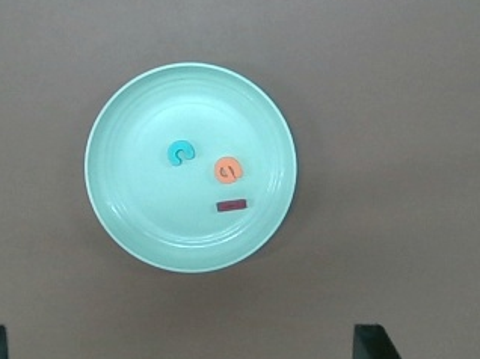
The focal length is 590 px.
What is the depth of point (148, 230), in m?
0.560
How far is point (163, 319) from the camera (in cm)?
57.9
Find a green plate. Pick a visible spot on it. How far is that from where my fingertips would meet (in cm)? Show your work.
Where the fingertips would meet: pixel (182, 337), depth ≈ 16.4 cm
Green plate: pixel (189, 144), depth ≈ 56.0 cm
Ahead = object depth − fingertip depth = 56.0 − 16.4 = 39.6 cm
Right of the fingertips ≈ -1.8 cm
Down from the fingertips ≈ -3.6 cm
Distance = √(ahead² + right² + down²) = √(39.6² + (-1.8)² + (-3.6)²) = 39.8 cm
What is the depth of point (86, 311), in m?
0.579
